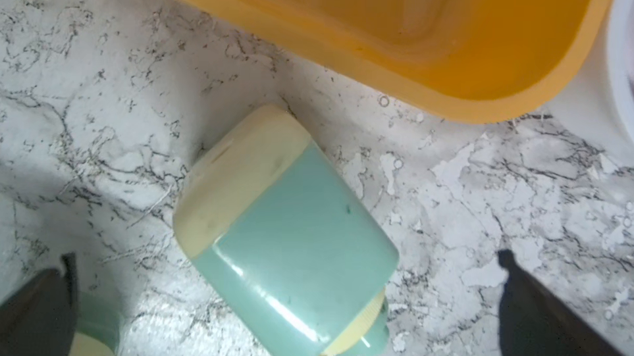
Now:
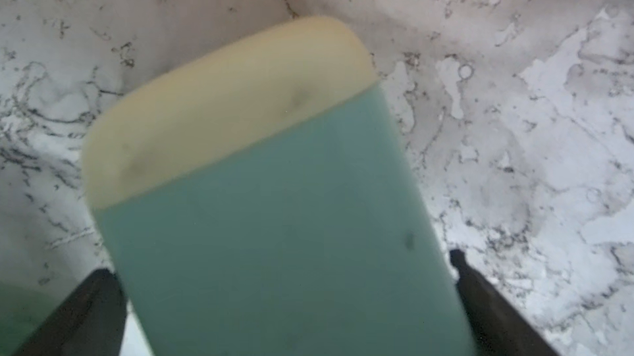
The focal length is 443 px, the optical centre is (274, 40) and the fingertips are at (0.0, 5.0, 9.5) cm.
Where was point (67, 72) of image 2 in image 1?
[131, 136]
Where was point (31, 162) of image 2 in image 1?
[95, 198]
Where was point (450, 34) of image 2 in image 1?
[391, 138]
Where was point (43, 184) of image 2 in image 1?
[102, 215]
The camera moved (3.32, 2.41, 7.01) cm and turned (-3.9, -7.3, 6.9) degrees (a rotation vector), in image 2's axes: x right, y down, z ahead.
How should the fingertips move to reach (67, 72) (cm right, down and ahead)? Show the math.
Match in image 1: (131, 136)
Lens distortion: small
With the camera's turn undone = (131, 136) rotated by (3.9, 7.3, -6.9) degrees = (203, 115)
Disparity in x = 203 - 67 = 136 px
Pixels from centre = 203 - 274 = -71 px
Depth = (focal length * move right - pixels from centre * move ahead) / disparity = (443 * 3.32 - (-71) * 7.01) / 136 = (1470.76 - (-497.71)) / 136 = 1968.47 / 136 = 14.5 cm
Right of the camera = (x - centre x) * depth / focal length = (67 - 274) * 14.5 / 443 = -6.8 cm
Down from the camera = (y - centre y) * depth / focal length = (72 - 40) * 14.5 / 443 = 1.0 cm
From the fingertips = (right, down, depth) - fingertips = (-6.8, 1.0, 14.5) - (0.0, 5.0, 9.5) = (-6.8, -4.0, 5.0) cm
Between the fingers? no
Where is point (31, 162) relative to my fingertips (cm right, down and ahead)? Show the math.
Match in image 1: (95, 198)
Lens distortion: small
With the camera's turn undone = (95, 198) rotated by (3.9, 7.3, -6.9) degrees = (178, 175)
Disparity in x = 178 - 31 = 147 px
Pixels from centre = 178 - 274 = -96 px
Depth = (focal length * move right - pixels from centre * move ahead) / disparity = (443 * 3.32 - (-96) * 7.01) / 147 = (1470.76 - (-672.96)) / 147 = 2143.72 / 147 = 14.6 cm
Right of the camera: about -8.1 cm
Down from the camera: about 3.8 cm
From the fingertips = (right, down, depth) - fingertips = (-8.1, 3.8, 14.6) - (0.0, 5.0, 9.5) = (-8.1, -1.2, 5.1) cm
Between the fingers? no
